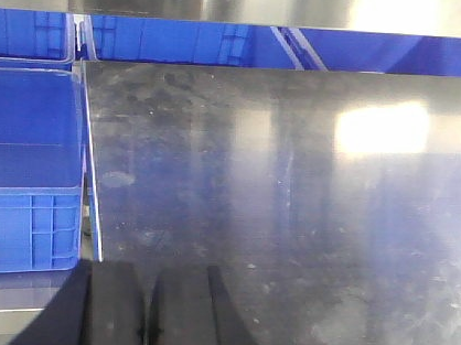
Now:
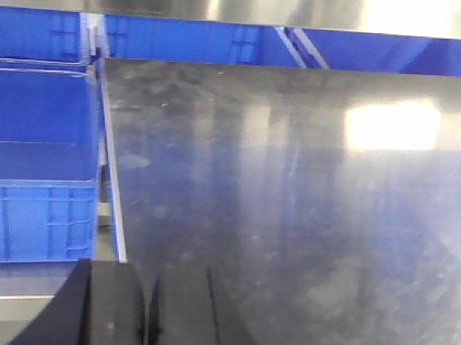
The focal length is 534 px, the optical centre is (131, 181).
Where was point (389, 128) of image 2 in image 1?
[392, 136]
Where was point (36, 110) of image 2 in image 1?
[20, 110]
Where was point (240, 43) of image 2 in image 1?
[232, 37]
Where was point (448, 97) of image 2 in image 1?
[452, 100]
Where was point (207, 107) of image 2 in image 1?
[198, 115]
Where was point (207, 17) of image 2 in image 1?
[198, 16]
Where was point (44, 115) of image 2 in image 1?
[28, 115]
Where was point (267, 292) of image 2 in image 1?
[266, 331]
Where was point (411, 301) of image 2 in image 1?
[424, 337]
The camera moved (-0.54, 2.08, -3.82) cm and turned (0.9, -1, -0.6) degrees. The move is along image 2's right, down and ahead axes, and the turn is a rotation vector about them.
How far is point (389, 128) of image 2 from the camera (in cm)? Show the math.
In image 1: (392, 136)
Lens distortion: small
Without the rotation = (392, 136) rotated by (-0.9, 1, 0.6) degrees = (404, 147)
Parallax in y = 147 - 128 = 19 px
Pixels from centre = 147 - 181 = -34 px
Depth = (focal length * move down - pixels from centre * move ahead) / parallax = (534 * 2.08 - (-34) * (-3.82)) / 19 = (1110.72 - 129.88) / 19 = 980.84 / 19 = 51.6 cm
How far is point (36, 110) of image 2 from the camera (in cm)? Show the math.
In image 1: (20, 110)
Lens distortion: small
Without the rotation = (20, 110) rotated by (-0.9, 1, 0.6) degrees = (31, 118)
Parallax in y = 118 - 110 = 8 px, too small to triangulate
Estimated depth: about 111.4 cm
